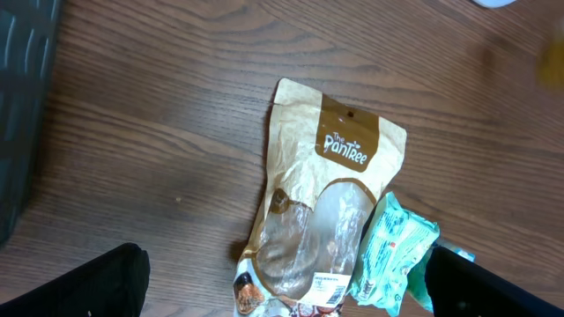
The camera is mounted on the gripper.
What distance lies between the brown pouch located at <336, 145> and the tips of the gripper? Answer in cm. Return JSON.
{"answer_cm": 18.1}
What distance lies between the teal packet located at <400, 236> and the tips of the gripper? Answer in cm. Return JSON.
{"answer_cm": 24.1}
